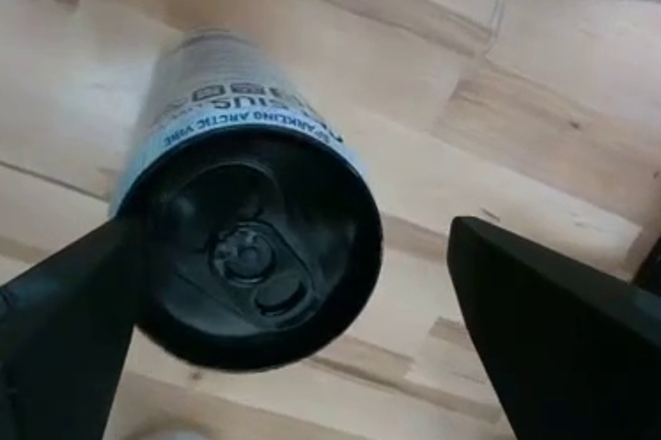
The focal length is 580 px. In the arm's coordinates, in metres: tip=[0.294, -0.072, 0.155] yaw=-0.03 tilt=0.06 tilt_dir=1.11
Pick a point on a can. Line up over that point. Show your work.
Can: at (245, 188)
Spot straight below the gripper: (306, 228)
Gap right in the image ≈ -0.012 m
Gap up in the image ≈ 0.009 m
Image right, in the arm's axes = (cos(yaw), sin(yaw)) = (cos(-0.03), sin(-0.03)) = (1.000, -0.030)
Image up, in the arm's axes = (-sin(yaw), cos(yaw)) = (0.030, 1.000)
Move = gap right · image right + gap up · image up = -0.012 · (1.000, -0.030) + 0.009 · (0.030, 1.000) = (-0.012, 0.009) m
Target = tip + move = (0.294, -0.072) + (-0.012, 0.009) = (0.282, -0.063) m
Length of the move = √((-0.012)² + 0.009²) = 0.015 m
Lined up already (within 0.02 m)? 0.015 < 0.02, so yes
